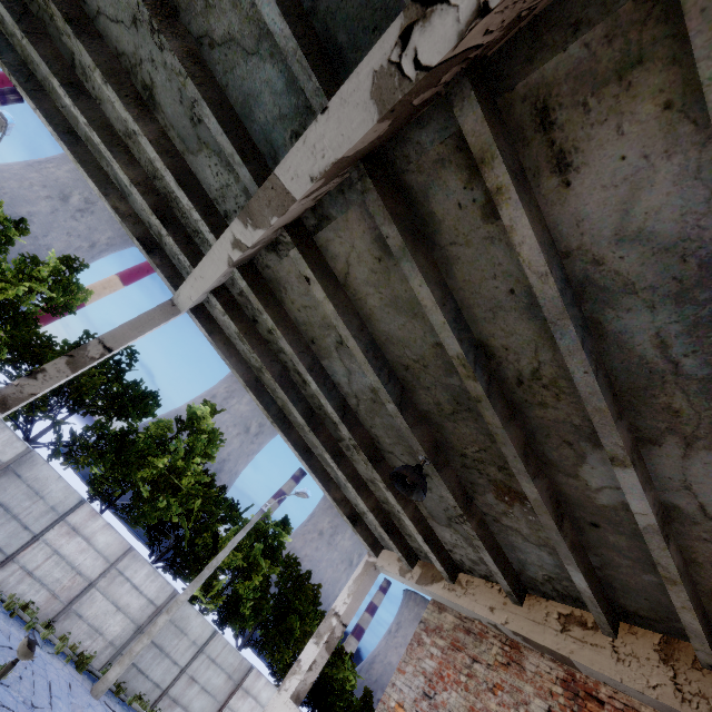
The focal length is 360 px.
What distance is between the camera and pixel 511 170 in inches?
98.3

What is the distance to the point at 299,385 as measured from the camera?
20.5 feet

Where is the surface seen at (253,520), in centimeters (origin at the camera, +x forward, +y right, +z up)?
(1786, -516, -823)

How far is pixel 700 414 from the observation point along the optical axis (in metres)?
2.91

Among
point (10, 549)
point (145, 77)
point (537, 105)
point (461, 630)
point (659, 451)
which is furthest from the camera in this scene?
point (10, 549)

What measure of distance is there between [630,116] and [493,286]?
144 centimetres

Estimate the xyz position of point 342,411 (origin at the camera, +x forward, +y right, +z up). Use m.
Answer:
(5.61, -0.22, -0.87)

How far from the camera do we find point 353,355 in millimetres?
4965

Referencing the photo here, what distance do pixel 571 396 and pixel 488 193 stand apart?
6.82 ft

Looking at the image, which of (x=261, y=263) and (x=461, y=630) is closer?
(x=261, y=263)

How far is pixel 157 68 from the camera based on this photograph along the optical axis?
4.03 metres

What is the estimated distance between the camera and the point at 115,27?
13.3 ft

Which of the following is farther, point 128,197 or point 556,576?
point 128,197

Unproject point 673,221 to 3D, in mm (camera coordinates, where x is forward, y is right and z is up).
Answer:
(2344, 2091, 883)

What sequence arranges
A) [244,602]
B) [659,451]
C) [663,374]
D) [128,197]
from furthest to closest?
[244,602], [128,197], [659,451], [663,374]

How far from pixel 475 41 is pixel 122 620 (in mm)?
21906

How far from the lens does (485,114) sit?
7.79 feet

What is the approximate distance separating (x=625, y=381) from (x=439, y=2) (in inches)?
120

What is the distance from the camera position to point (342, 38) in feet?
9.26

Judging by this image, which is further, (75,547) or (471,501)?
(75,547)

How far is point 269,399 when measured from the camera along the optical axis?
7.05 metres

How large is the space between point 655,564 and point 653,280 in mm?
3504

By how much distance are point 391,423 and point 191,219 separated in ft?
13.9
